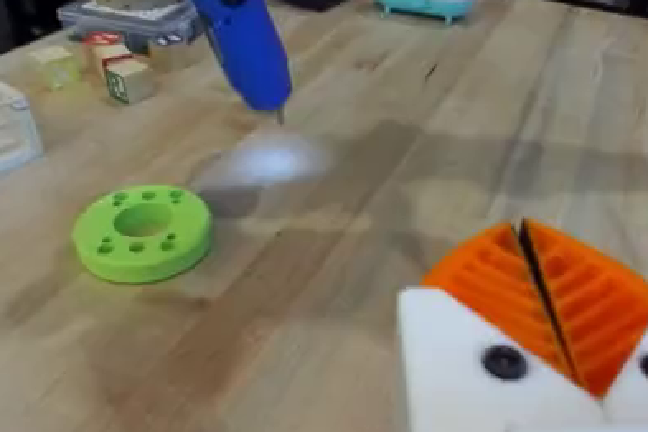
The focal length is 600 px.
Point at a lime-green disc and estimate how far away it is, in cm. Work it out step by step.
Pixel: (144, 231)
Edge pixels: (73, 239), (209, 229)
Span in pixels = √((209 − 73)² + (239 − 229)²) = 136 px
Actual span ≈ 8.6 cm
Depth = focal length × actual span / span in pixels = 600 × 8.6 / 136 = 37.9 cm
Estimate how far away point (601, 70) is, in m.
0.71
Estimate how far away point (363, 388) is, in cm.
33.5
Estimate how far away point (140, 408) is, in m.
0.32
